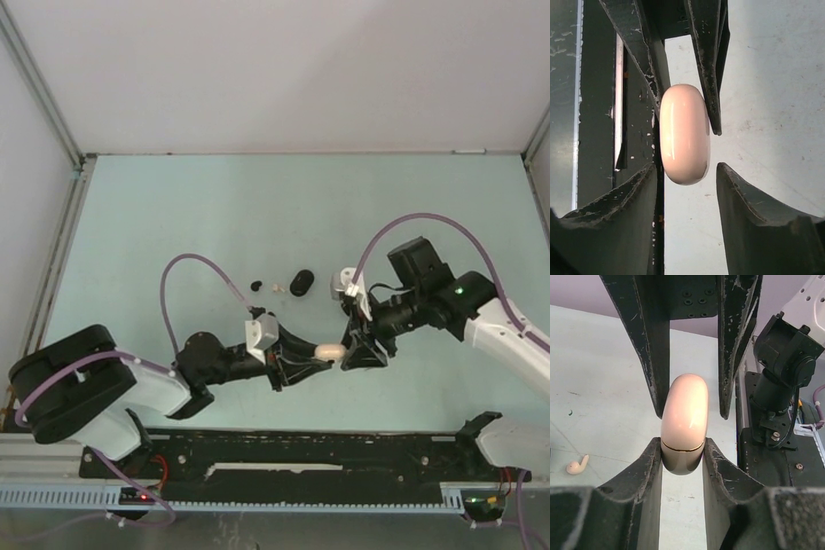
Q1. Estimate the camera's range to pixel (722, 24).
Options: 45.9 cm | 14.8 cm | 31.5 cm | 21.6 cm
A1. 14.8 cm

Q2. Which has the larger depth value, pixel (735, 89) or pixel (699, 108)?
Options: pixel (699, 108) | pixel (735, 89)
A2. pixel (735, 89)

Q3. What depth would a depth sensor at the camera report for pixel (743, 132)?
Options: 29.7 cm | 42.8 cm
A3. 29.7 cm

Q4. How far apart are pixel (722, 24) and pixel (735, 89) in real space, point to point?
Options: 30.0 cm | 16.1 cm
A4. 16.1 cm

